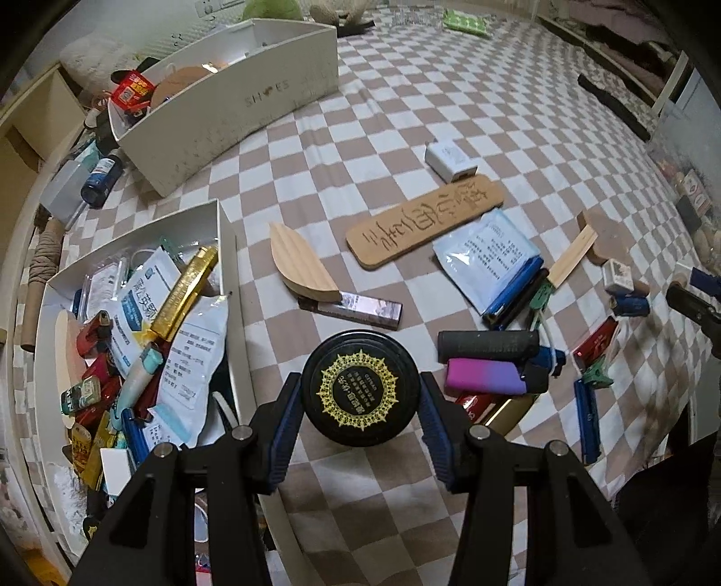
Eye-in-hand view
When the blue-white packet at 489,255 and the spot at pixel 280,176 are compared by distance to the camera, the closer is the blue-white packet at 489,255.
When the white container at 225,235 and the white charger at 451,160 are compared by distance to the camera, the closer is the white container.
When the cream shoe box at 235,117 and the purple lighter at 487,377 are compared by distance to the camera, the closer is the purple lighter.
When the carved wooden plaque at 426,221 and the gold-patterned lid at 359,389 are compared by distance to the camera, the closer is the gold-patterned lid.
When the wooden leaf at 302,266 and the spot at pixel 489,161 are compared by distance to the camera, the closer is the wooden leaf at 302,266.
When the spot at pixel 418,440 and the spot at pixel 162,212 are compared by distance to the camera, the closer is the spot at pixel 418,440.
